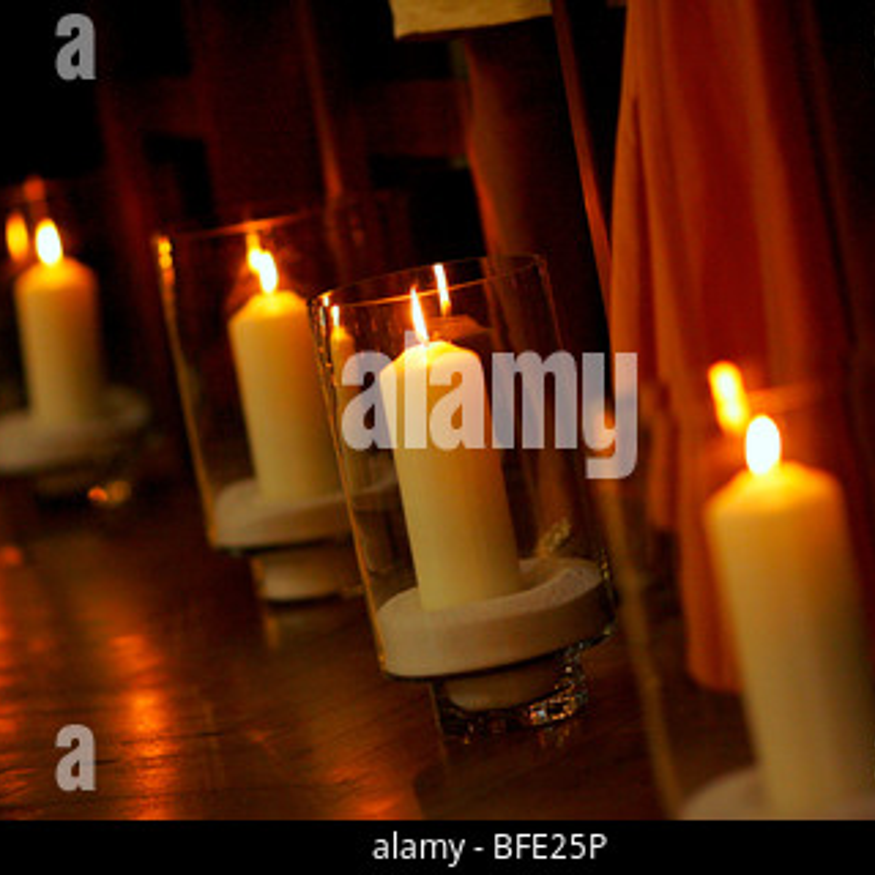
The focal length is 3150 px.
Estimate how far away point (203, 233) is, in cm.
207.1
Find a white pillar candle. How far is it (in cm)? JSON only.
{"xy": [797, 627], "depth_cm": 128.1}
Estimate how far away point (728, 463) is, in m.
1.293
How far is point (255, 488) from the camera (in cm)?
206.9
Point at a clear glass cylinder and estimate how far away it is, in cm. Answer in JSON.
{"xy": [466, 488], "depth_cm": 161.9}
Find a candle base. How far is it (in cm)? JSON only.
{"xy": [870, 805], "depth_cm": 129.0}
